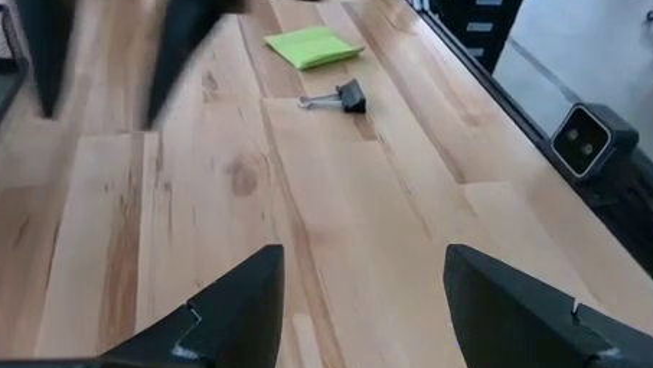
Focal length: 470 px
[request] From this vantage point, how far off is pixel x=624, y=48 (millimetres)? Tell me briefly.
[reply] The distance from the camera to pixel x=624, y=48 is 2963 mm.
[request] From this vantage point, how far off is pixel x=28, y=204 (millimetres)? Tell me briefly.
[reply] The distance from the camera to pixel x=28, y=204 is 286 mm.
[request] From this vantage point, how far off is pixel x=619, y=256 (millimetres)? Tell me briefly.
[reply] The distance from the camera to pixel x=619, y=256 is 318 mm.
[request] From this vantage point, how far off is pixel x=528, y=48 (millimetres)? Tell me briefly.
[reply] The distance from the camera to pixel x=528, y=48 is 2776 mm.
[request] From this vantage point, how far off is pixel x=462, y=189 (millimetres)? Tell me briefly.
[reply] The distance from the camera to pixel x=462, y=189 is 349 mm.
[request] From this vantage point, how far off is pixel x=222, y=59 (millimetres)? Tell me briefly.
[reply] The distance from the camera to pixel x=222, y=59 is 448 mm.
